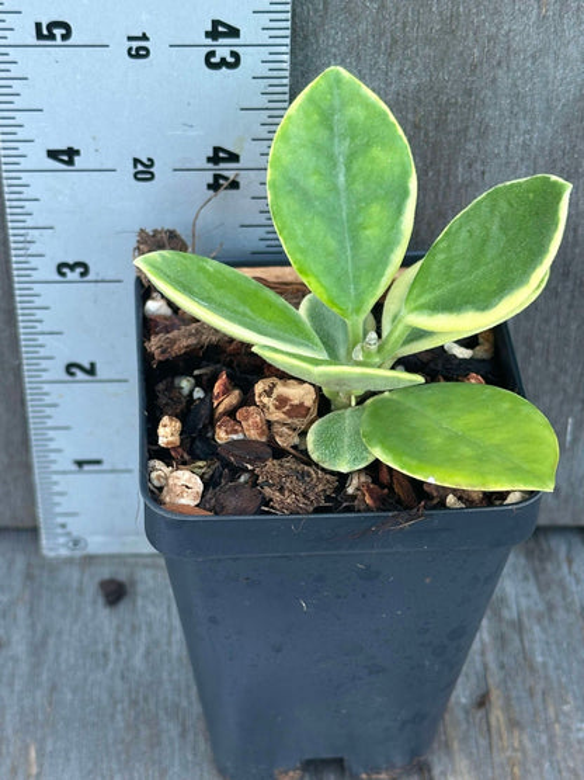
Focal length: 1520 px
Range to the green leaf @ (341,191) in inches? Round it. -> 11
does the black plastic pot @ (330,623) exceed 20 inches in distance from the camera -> No
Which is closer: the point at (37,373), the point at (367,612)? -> point at (367,612)
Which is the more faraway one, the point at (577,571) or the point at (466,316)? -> point at (577,571)
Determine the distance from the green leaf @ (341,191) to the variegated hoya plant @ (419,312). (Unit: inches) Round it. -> 1
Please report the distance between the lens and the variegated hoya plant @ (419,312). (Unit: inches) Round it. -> 11
